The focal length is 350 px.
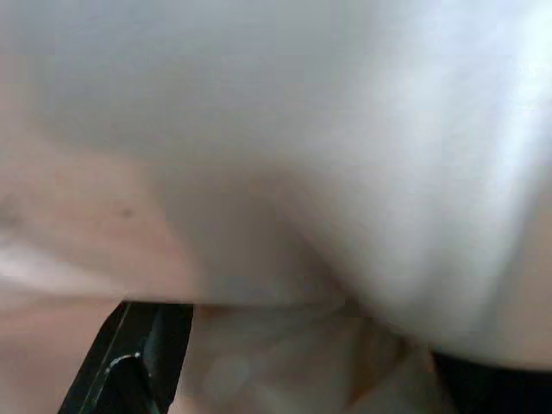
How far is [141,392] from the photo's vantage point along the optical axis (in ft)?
0.255

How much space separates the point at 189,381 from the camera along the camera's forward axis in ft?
0.268

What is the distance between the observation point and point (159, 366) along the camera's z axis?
74 mm

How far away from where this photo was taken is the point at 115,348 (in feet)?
0.211

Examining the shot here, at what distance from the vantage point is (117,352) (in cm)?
6.4
